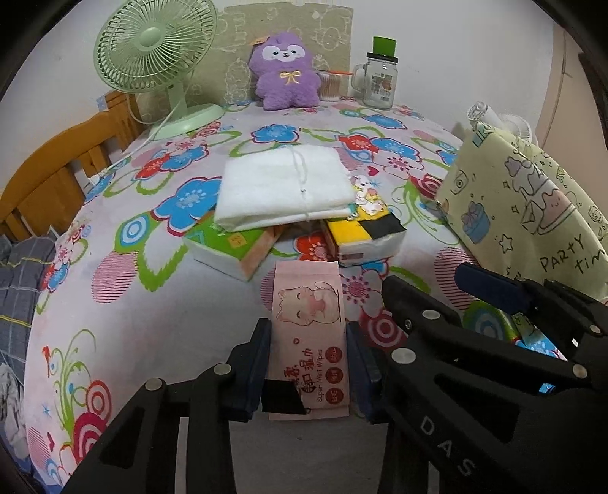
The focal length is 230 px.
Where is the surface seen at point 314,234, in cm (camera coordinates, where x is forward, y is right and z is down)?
(17.9, 0.6, -2.4)

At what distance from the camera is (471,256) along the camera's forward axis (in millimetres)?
169

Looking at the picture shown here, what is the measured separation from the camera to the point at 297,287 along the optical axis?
135 mm

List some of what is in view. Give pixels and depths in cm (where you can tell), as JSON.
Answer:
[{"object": "folded white cloth", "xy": [285, 188], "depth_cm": 13.9}, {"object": "green tissue pack", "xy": [232, 247], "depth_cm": 13.9}, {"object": "green desk fan", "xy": [156, 61]}, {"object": "green lid", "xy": [383, 46]}, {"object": "yellow-and-black tissue pack", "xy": [365, 232], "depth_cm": 14.6}, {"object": "purple plush toy", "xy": [285, 72], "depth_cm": 35.3}]

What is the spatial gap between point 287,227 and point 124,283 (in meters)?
0.14

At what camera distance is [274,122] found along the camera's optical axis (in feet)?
1.13

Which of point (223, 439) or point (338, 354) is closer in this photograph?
point (223, 439)

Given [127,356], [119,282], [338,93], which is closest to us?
[127,356]

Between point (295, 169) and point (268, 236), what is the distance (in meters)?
0.05

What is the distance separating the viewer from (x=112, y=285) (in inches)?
5.74

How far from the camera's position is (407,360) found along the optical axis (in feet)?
0.19

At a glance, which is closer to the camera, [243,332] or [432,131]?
[243,332]

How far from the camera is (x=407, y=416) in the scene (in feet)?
0.17

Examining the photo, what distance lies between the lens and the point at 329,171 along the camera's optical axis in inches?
5.89

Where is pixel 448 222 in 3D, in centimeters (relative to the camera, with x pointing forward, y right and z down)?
(18.7, 13.2, -4.0)

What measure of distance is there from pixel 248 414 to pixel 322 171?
144 mm

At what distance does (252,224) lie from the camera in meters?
0.14

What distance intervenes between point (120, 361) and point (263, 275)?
0.398 feet
